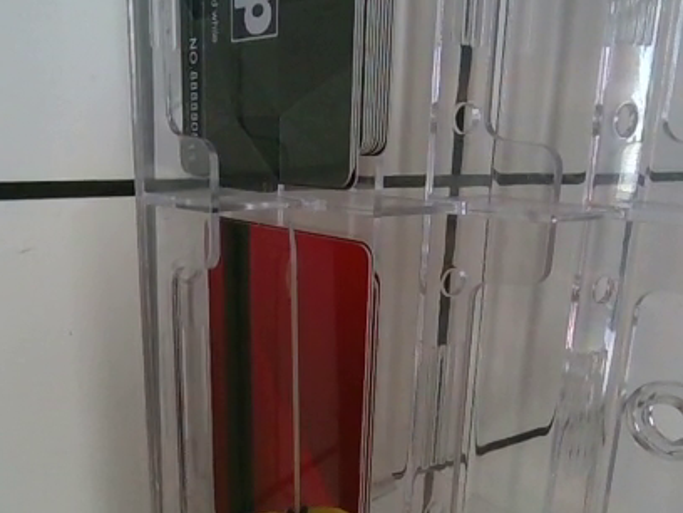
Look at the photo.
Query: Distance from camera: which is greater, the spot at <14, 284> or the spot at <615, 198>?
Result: Farther: the spot at <615, 198>
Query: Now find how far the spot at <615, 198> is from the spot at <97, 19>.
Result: Looks like 203 mm.
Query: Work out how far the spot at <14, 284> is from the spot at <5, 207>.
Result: ~17 mm
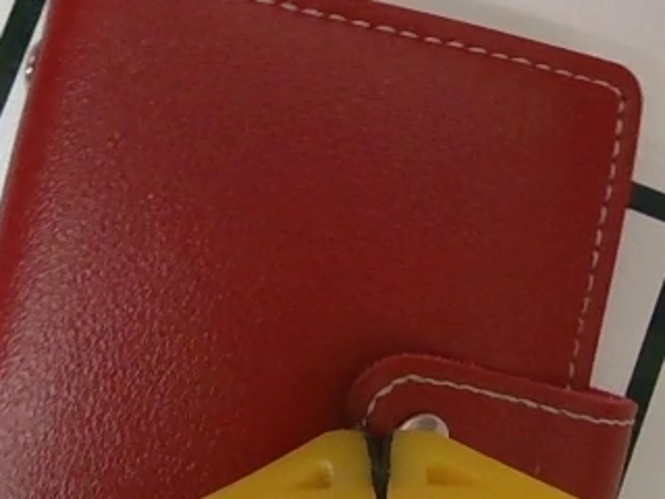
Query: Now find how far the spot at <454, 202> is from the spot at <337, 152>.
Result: Looks like 16 mm.
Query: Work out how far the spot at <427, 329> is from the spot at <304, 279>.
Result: ~17 mm
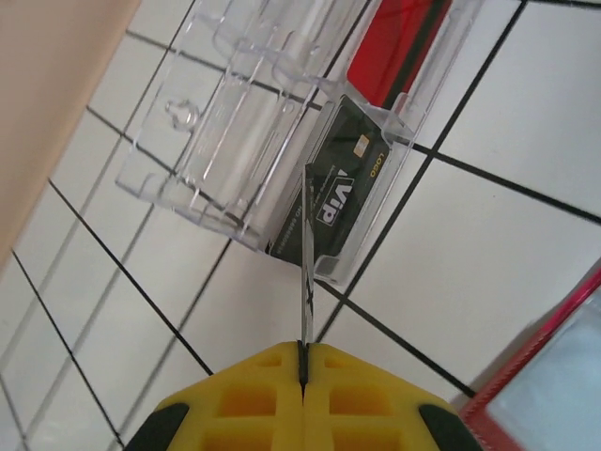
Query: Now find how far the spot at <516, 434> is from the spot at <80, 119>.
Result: Looks like 501 mm.
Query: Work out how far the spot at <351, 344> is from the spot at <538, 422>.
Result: ~93 mm
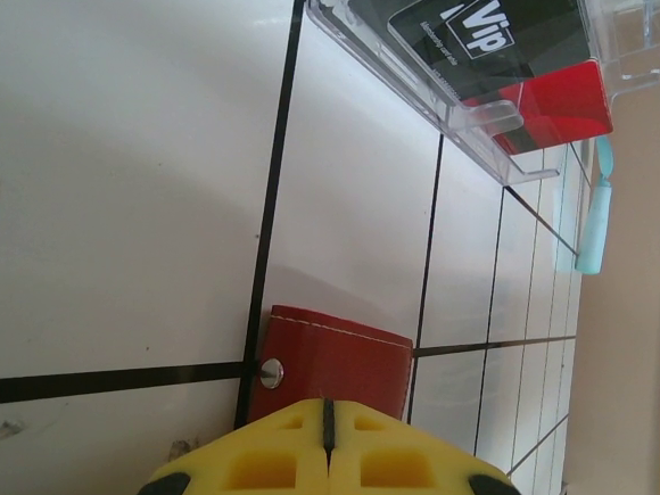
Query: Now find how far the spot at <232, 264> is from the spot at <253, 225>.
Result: Looks like 11 mm.
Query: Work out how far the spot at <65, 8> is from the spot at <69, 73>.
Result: ~10 mm
